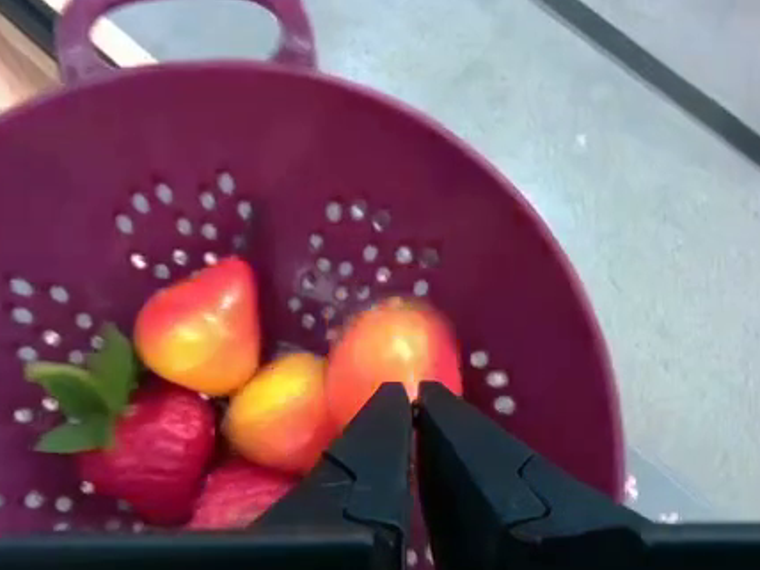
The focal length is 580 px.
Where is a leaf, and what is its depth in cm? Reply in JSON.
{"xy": [64, 380], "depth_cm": 13.4}
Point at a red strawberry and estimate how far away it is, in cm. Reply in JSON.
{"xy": [141, 441], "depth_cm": 13.7}
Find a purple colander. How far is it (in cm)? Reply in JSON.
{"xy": [183, 164], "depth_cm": 13.9}
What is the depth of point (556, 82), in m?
1.38
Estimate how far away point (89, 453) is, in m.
0.14
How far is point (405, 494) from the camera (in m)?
0.07
